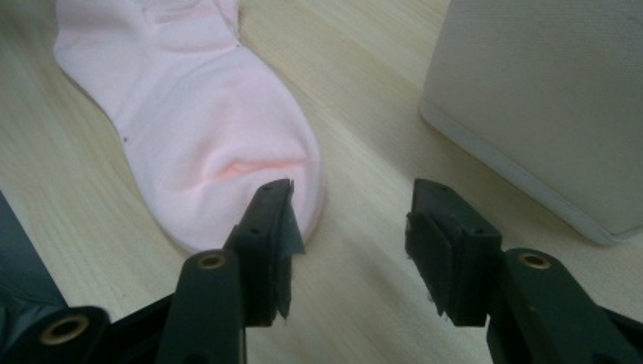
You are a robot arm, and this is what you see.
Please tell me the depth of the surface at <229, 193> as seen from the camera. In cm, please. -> It's about 13.1 centimeters away.
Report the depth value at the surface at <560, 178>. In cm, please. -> I'd estimate 12.4 centimeters.
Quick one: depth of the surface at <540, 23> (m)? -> Its depth is about 0.092 meters.
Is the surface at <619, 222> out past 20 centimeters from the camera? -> nope
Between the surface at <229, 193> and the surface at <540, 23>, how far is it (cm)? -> Somewhere around 11.6 centimeters.
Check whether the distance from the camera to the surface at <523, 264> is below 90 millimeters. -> yep
